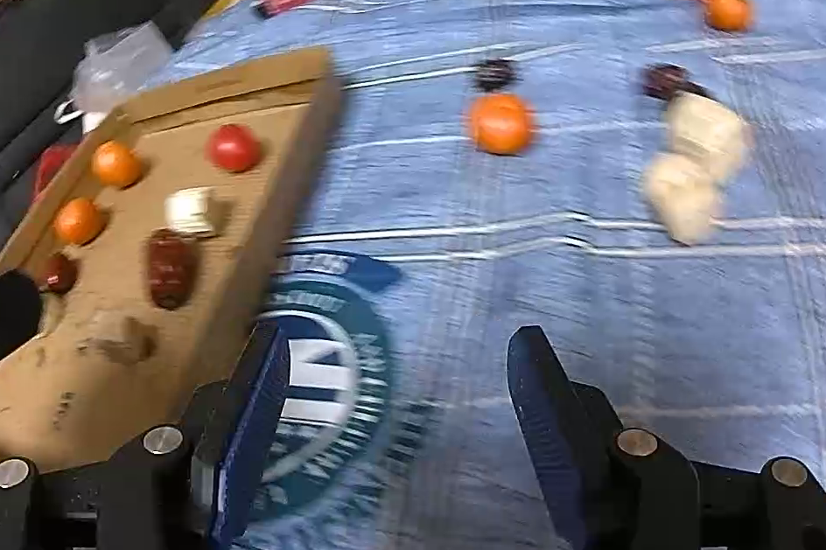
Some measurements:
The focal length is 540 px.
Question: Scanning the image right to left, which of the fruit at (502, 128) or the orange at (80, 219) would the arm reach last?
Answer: The orange

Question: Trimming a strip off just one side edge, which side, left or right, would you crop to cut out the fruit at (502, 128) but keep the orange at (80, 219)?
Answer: Right

